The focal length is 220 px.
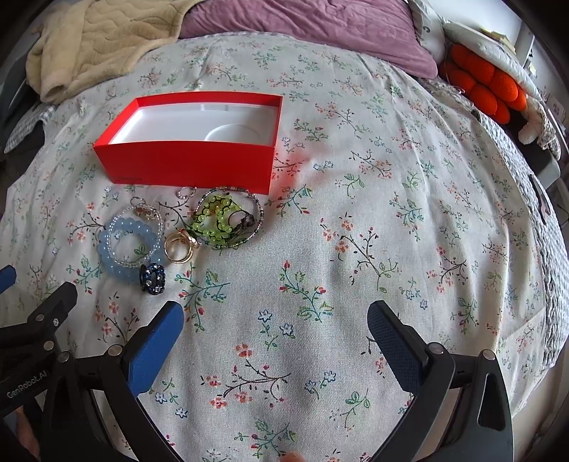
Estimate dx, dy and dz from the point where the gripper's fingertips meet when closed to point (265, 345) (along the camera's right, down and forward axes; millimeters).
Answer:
(-11, 42, 22)

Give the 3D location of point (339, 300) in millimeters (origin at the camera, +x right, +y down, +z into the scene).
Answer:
(50, 49, 171)

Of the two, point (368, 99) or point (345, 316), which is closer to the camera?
point (345, 316)

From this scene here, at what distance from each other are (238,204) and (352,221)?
4.31 inches

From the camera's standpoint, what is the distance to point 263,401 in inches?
5.11

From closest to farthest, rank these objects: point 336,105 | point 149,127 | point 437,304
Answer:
point 437,304
point 149,127
point 336,105

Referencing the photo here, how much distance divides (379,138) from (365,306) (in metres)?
0.24

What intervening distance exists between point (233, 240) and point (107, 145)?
0.16 m

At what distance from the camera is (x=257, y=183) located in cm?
19.9

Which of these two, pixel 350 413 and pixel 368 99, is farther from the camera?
pixel 368 99

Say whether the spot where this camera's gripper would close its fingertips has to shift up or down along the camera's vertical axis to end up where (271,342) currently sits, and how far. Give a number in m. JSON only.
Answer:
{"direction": "down", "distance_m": 0.040}

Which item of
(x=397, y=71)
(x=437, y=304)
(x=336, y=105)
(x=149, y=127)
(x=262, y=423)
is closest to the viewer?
(x=262, y=423)

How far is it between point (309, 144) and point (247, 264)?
0.550ft

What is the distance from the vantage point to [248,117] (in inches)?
8.19

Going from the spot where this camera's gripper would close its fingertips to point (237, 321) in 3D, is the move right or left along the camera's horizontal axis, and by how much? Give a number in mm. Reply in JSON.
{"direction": "left", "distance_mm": 33}

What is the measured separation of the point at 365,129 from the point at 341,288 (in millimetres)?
239

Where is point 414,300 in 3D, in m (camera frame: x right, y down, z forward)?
(0.127, 0.055, 0.171)

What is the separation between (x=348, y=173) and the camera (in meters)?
0.23

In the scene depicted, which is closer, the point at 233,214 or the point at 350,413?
the point at 350,413

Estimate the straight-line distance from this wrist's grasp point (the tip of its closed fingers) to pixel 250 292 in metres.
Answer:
0.05

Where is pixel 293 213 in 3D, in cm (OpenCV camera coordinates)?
(1.4, -2.5, 19.9)

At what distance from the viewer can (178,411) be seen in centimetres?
11.6

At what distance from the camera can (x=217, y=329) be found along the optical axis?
0.501 ft

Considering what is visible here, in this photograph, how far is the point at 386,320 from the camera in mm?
86

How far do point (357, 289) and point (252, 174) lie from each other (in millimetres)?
136

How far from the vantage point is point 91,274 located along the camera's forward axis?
0.15 meters

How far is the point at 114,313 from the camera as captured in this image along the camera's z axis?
0.14 metres
